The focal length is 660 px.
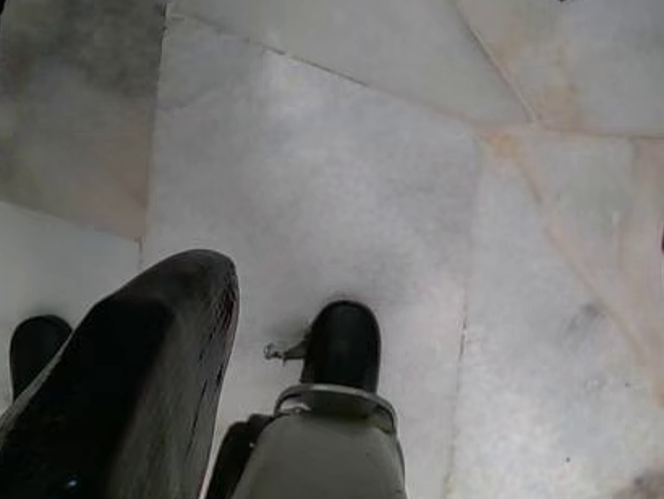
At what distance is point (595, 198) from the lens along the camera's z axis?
23.86 inches

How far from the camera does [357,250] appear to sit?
2.030 feet

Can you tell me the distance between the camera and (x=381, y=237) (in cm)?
61.7

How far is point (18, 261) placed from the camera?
62.7cm

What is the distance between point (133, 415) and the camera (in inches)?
2.44

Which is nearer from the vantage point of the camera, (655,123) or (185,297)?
(185,297)

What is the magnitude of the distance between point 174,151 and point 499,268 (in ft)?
1.08

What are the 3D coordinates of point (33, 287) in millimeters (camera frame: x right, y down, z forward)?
(-284, 36, 628)

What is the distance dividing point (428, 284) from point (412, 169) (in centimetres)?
11.0

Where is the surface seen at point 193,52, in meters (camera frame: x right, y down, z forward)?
(-0.131, -0.187, 0.614)

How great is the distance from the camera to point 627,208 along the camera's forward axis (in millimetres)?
605

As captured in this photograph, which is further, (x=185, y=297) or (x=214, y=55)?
(x=214, y=55)

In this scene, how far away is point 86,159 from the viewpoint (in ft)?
2.04

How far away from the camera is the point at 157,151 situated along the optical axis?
0.62 m

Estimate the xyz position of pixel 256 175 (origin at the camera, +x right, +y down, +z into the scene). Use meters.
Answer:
(-0.071, -0.070, 0.619)

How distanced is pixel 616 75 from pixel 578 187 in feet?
0.36

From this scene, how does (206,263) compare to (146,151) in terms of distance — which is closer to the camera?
(206,263)

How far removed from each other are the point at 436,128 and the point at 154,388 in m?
0.57

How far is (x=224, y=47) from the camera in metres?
0.61

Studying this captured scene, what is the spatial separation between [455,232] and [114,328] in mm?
561

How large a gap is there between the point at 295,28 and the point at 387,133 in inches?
5.21
